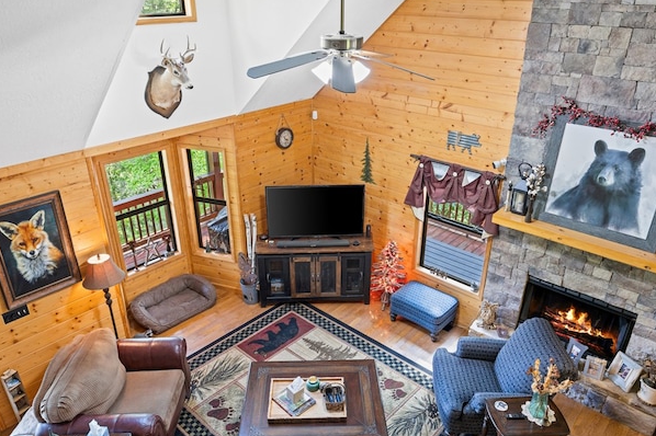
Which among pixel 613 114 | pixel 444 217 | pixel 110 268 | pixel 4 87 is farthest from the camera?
pixel 444 217

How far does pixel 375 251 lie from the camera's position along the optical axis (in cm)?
702

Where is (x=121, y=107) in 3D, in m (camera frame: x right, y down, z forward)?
(-1.96, -1.04, 4.62)

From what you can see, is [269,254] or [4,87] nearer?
[4,87]

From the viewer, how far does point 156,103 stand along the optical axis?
192 inches

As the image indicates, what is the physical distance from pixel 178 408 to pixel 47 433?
3.59ft

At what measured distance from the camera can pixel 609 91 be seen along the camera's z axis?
14.0 feet

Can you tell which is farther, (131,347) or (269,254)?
(269,254)

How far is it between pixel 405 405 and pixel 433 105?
334 centimetres

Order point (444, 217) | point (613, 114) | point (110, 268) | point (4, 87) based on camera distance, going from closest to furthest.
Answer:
point (4, 87) → point (613, 114) → point (110, 268) → point (444, 217)

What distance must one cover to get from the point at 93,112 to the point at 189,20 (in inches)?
48.1

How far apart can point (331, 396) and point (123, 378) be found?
1.99 m

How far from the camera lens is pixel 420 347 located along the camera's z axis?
19.3 ft

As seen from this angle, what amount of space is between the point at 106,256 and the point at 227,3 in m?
2.91

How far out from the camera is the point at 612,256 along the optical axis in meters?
4.34

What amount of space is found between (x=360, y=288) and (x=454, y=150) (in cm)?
227

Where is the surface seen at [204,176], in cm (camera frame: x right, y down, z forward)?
(-171, -57, 676)

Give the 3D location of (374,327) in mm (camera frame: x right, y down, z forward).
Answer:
(599, 1404, 6258)

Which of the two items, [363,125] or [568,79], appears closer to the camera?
[568,79]

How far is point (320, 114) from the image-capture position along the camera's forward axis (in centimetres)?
688

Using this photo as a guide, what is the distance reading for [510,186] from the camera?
5.11 m

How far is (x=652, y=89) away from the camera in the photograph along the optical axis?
159 inches

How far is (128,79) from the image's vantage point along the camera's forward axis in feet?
14.5
